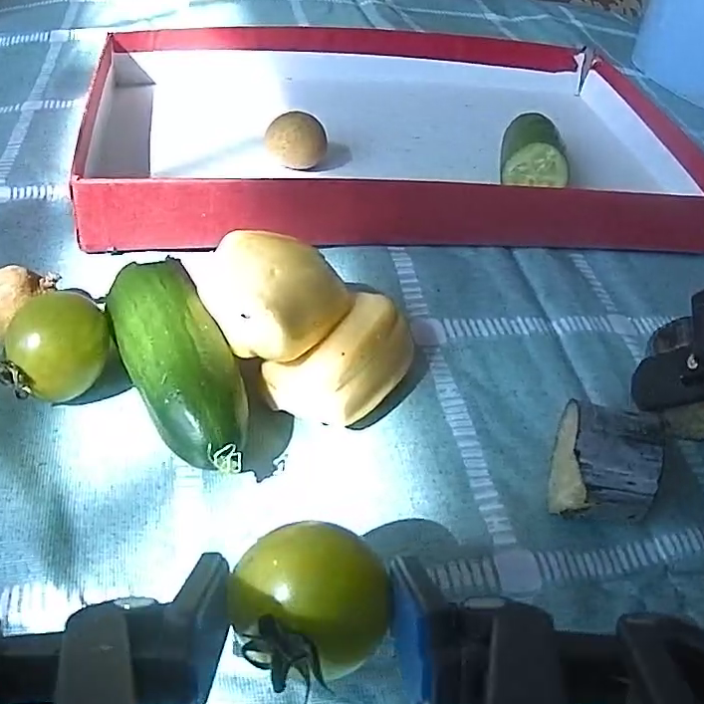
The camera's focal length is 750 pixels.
Prompt: What's the camera's distance to the red-rimmed white tray (m)? Leave out the unit.
Response: 0.403

Prompt: Set the gripper width for the cucumber at (178,361): how wide is it (m)? Leave out the unit.
Response: 0.030

Prompt: Depth of the green tomato at (57,339) from the viewer (m)? Leave out the unit.
Response: 0.217

Prompt: Range to the cucumber at (178,361) (m)? Leave out the unit.
Response: 0.211

